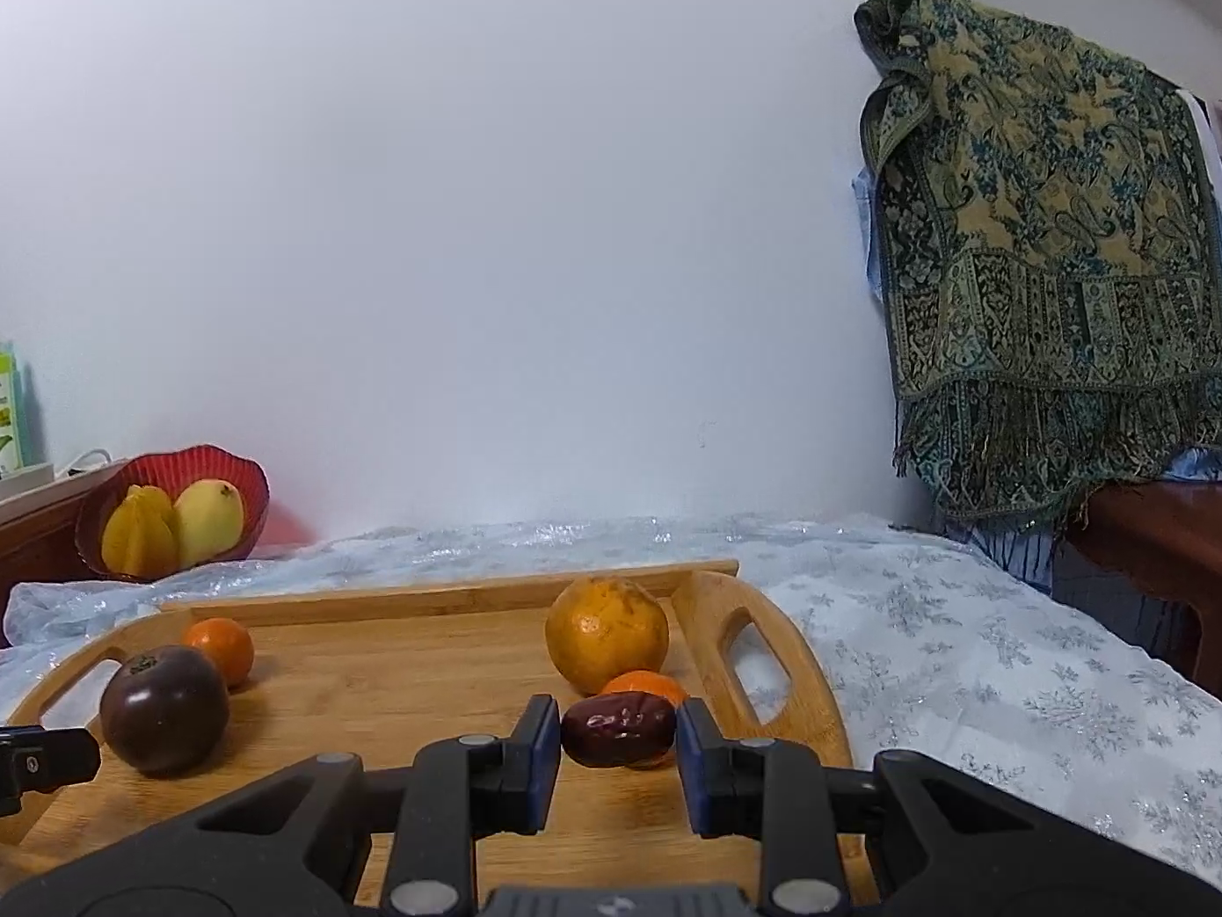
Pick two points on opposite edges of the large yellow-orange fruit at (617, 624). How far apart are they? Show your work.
True size ≈ 5.0 cm
Endpoints: (548, 651), (661, 608)
Size in pixels = √((661 - 548)² + (651 - 608)²) = 121 px
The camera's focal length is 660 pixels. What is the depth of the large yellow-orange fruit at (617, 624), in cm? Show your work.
Depth = focal length × true size / size in pixels = 660 × 5.0 / 121 = 27.3 cm
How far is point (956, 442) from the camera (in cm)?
55.6
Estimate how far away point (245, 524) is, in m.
0.546
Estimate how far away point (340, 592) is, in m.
0.374
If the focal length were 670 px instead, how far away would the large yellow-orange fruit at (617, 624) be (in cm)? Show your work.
Depth = focal length × true size / size in pixels = 670 × 5.0 / 121 = 27.7 cm
